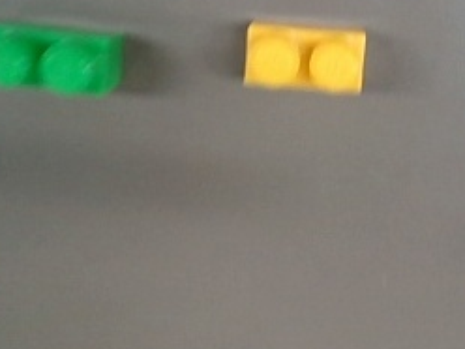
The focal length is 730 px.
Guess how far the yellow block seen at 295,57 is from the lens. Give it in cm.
Somewhere near 37.2 centimeters.

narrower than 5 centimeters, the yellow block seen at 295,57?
yes

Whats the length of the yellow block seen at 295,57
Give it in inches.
It's about 2.3 inches long.

